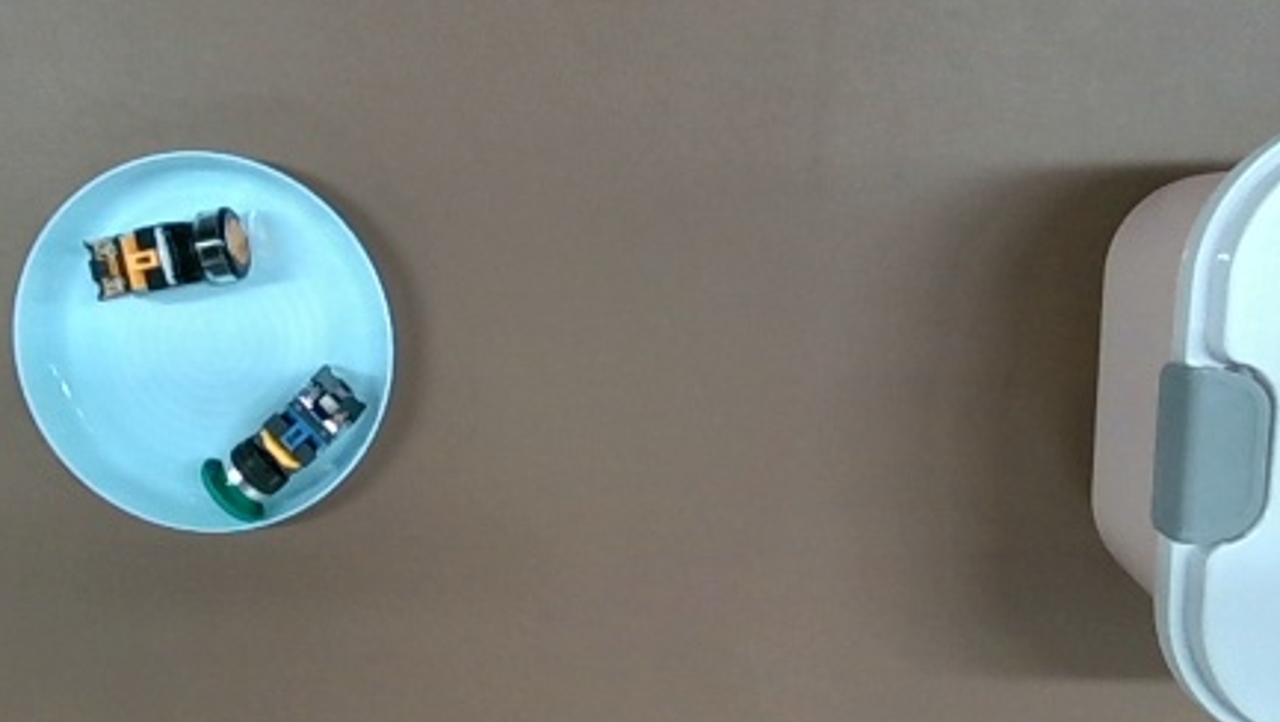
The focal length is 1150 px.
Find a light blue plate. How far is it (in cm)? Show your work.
Position in the image: (146, 389)
Endpoints: (203, 155), (203, 531)
Span in the image = 531 - 155 = 376 px
True span ~ 18.2 cm
Depth = focal length * true span / span in the image = 1150 * 18.2 / 376 = 55.7 cm
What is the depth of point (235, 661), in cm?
59.3
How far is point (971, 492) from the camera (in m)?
0.562
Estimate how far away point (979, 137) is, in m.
0.533
